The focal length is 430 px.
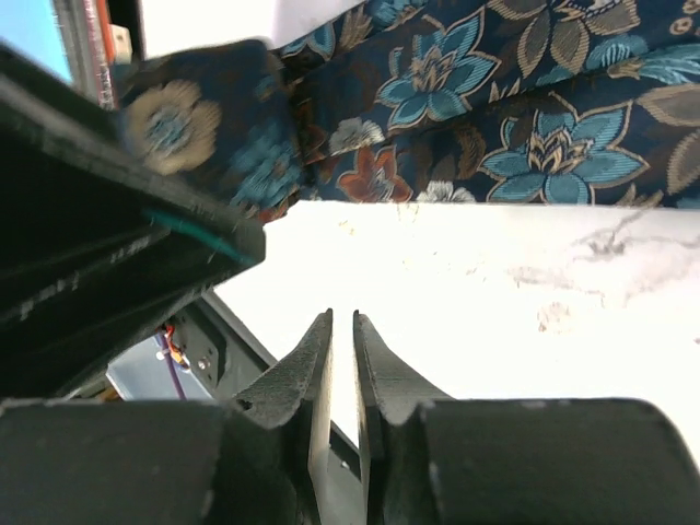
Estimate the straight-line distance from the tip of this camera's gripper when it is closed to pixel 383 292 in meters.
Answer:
0.048

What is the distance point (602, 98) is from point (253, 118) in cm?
10.6

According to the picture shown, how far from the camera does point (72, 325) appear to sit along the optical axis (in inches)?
3.61

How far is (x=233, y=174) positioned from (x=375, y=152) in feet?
0.168

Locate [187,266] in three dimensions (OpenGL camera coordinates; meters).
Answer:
(-0.041, -0.001, -0.108)

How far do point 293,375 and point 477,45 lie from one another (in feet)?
0.314

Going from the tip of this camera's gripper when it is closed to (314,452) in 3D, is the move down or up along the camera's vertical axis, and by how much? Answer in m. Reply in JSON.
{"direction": "down", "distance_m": 0.017}

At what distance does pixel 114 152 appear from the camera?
0.078 m

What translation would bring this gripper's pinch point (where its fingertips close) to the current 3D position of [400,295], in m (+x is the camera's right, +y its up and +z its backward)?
(0.025, 0.007, -0.037)

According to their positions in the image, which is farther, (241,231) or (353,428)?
(353,428)

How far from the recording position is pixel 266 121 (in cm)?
15.3

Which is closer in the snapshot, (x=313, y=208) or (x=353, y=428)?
(x=313, y=208)

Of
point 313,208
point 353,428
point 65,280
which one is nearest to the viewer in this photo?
point 65,280

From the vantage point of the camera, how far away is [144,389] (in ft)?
2.048

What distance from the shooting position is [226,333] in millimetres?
337

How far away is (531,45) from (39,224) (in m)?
0.112

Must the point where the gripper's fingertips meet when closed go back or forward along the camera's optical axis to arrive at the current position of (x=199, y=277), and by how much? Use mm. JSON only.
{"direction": "back", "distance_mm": 36}

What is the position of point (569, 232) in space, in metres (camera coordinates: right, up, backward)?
(0.065, 0.009, -0.125)

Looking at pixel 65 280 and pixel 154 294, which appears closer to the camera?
pixel 65 280

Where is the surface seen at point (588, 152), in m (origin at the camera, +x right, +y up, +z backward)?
(0.060, 0.028, -0.106)

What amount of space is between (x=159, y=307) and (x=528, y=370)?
0.413 feet

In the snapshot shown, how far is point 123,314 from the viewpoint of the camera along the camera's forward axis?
0.333 feet

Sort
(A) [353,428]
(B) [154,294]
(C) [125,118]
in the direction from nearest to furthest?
(B) [154,294]
(C) [125,118]
(A) [353,428]

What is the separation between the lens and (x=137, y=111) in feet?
0.426

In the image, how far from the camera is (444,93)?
123mm

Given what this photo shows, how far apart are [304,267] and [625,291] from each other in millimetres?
148

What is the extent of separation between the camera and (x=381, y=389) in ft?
0.272
